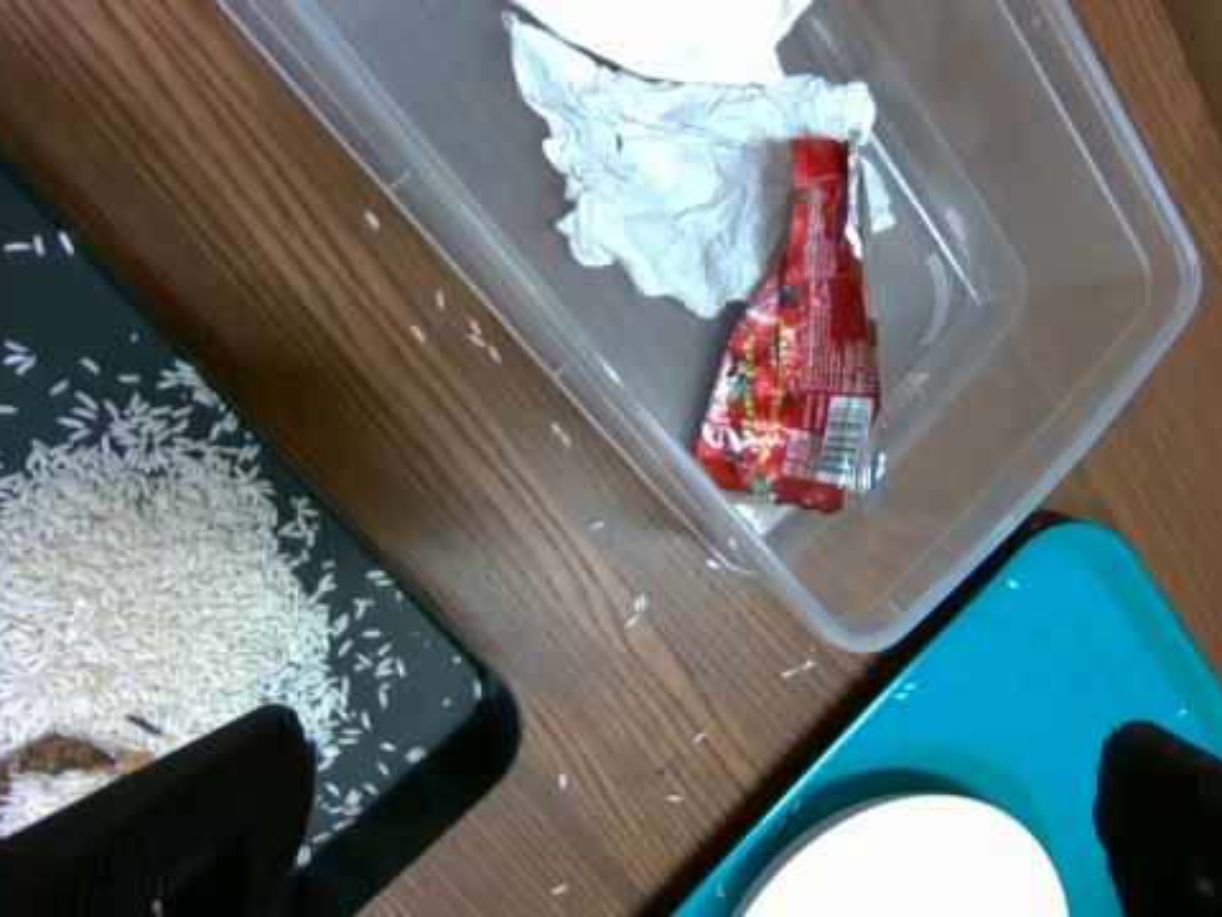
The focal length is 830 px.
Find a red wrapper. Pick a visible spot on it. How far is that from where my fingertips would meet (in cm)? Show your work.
Where the fingertips would meet: pixel (698, 754), depth ~ 9.5 cm
Red wrapper: pixel (793, 416), depth ~ 31.4 cm
Forward = object depth - fingertip depth = 31.4 - 9.5 = 21.9 cm
Right of the fingertips ~ 3.3 cm
Down from the fingertips ~ -5.1 cm
Straight-line distance = sqrt(forward**2 + right**2 + down**2) = sqrt(21.9**2 + 3.3**2 + (-5.1)**2) = 22.7 cm
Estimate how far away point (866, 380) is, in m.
0.304
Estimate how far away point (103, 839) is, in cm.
6.4
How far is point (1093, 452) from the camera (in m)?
0.403
